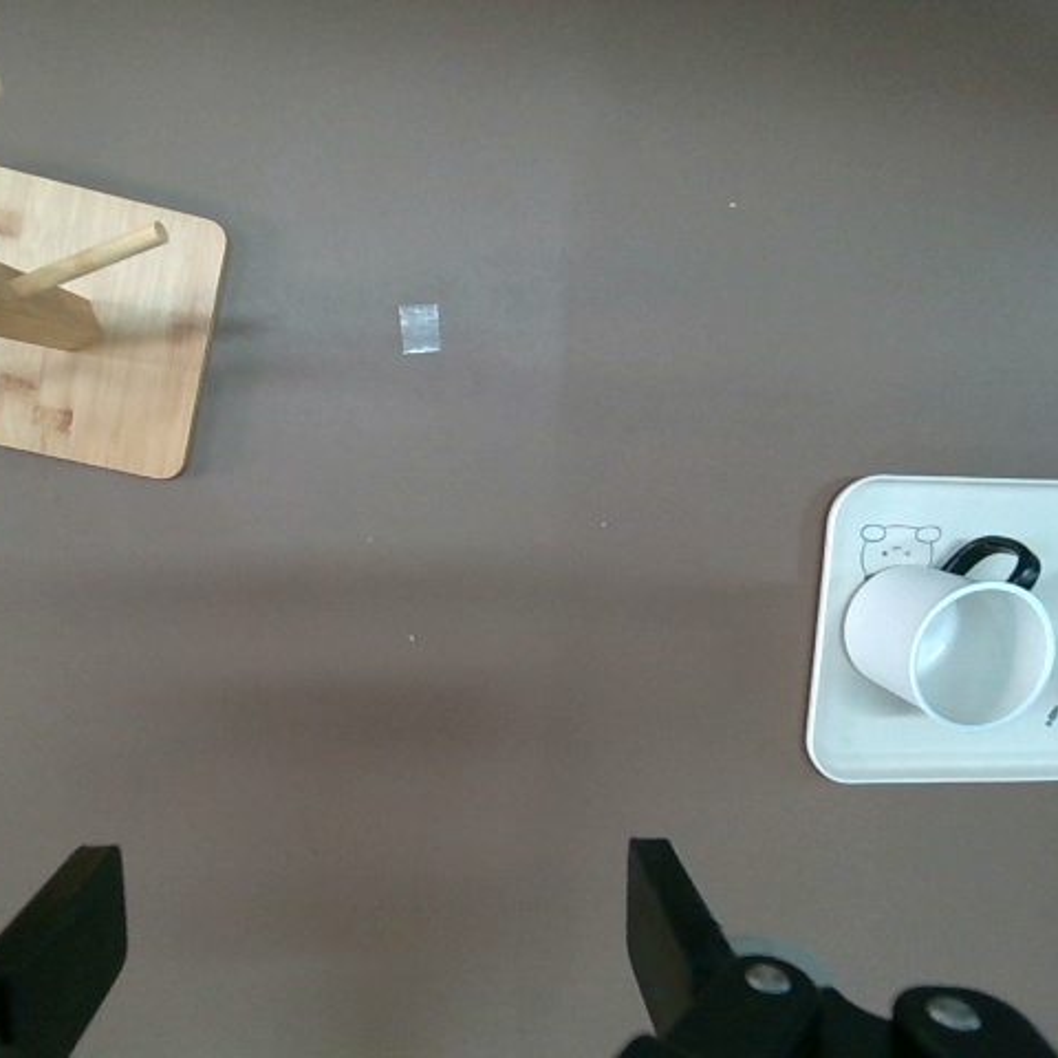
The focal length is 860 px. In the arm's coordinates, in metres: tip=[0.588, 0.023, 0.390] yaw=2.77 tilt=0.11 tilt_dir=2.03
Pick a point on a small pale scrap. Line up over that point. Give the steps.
Small pale scrap: at (419, 325)
Spot straight below the gripper: (370, 538)
Error right in the image ≈ 0.034 m
Error up in the image ≈ 0.134 m
Image right, in the arm's axes = (cos(yaw), sin(yaw)) = (cos(2.77), sin(2.77)) = (-0.932, 0.363)
Image up, in the arm's axes = (-sin(yaw), cos(yaw)) = (-0.363, -0.932)
Move = error right * image right + error up * image up = 0.034 * (-0.932, 0.363) + 0.134 * (-0.363, -0.932) = (-0.080, -0.113) m
Target = tip + move = (0.588, 0.023) + (-0.080, -0.113) = (0.508, -0.090) m
Distance to move = sqrt((-0.080)^2 + (-0.113)^2) = 0.138 m
Lined up already (within 0.02 m)? 0.138 >= 0.02, so no
